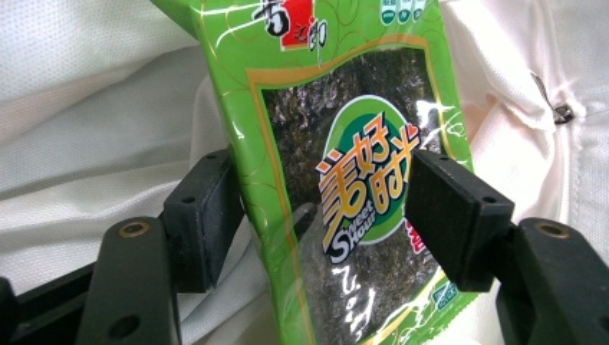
- camera-to-surface at (352, 132) distance: 10 cm
- the surface at (35, 62) z-depth: 7 cm
- the surface at (517, 109) depth estimate: 15 cm
- real distance the surface at (36, 97) to the surface at (240, 249): 7 cm
- viewer distance to the surface at (240, 249): 11 cm
